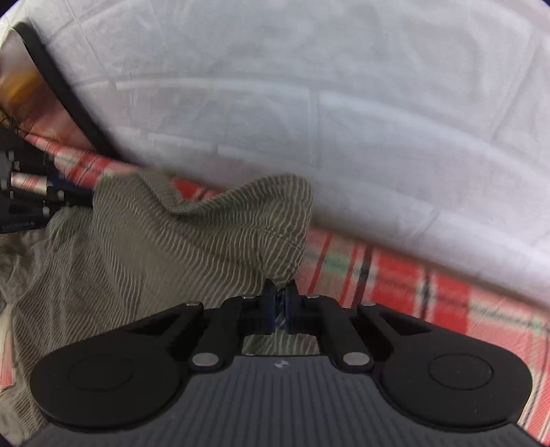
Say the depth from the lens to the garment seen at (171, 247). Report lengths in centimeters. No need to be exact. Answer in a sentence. It's roughly 17 centimeters from the lens.
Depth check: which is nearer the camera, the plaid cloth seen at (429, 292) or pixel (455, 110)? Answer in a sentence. Pixel (455, 110) is nearer the lens.
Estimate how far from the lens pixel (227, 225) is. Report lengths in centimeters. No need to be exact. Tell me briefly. 16 centimeters or so.
